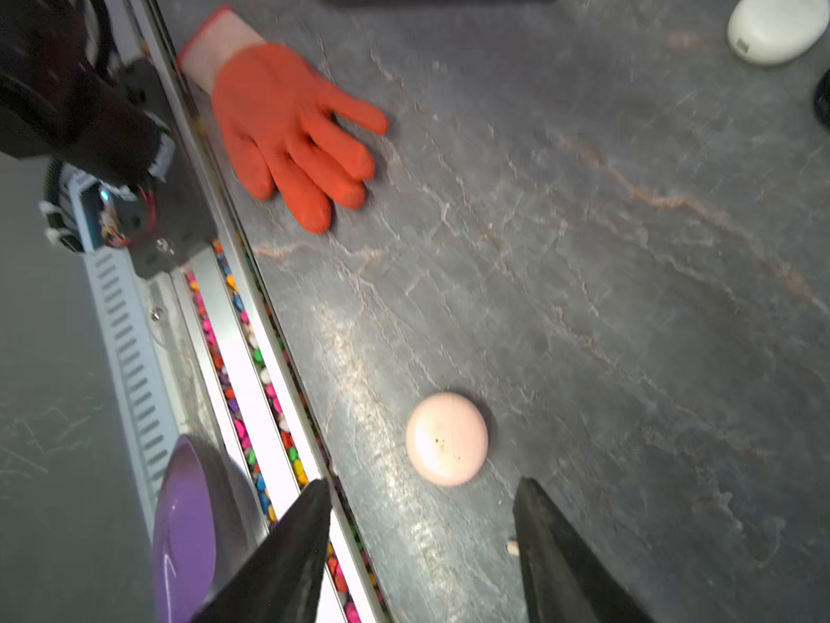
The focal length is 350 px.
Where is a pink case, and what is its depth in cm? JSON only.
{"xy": [446, 437], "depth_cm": 20.2}
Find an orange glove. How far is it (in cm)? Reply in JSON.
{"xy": [289, 129], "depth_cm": 25.9}
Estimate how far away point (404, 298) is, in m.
0.243
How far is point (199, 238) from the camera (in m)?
0.276
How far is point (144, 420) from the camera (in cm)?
26.2
